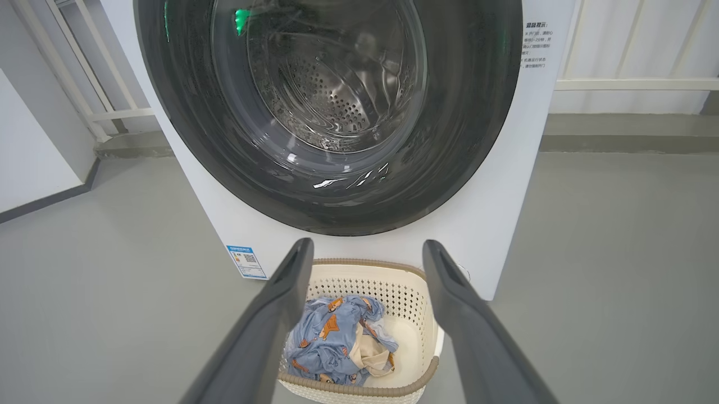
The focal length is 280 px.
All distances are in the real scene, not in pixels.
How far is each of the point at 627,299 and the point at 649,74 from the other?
93.1cm

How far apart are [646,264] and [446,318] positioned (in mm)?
792

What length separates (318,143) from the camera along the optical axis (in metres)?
0.454

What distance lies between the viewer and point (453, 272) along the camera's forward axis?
8.4cm

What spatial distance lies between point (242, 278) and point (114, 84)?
4.488 feet

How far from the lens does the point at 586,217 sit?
723mm

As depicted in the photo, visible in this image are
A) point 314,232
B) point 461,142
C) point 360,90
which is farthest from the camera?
point 314,232

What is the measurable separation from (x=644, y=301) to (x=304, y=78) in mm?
745

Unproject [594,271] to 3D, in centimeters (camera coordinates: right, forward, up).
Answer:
(51.3, 58.3, -14.7)

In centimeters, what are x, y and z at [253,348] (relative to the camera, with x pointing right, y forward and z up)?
(-2.3, 6.1, -3.2)

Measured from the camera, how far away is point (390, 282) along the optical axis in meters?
0.515

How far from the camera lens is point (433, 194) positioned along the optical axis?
373mm

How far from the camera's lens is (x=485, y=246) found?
45.7 centimetres

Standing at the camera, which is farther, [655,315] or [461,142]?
[655,315]

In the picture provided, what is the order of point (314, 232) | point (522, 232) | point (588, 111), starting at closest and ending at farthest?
point (314, 232)
point (522, 232)
point (588, 111)

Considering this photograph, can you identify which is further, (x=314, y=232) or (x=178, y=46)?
(x=314, y=232)

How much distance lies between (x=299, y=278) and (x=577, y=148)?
127.3cm

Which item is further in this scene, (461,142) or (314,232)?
(314,232)

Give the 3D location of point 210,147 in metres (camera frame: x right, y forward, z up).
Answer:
(-0.226, 0.425, 0.085)

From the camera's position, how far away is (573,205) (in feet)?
2.519

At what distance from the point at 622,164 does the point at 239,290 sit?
126.3 centimetres

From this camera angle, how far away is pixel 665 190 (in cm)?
77.5

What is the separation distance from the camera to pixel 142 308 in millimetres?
636
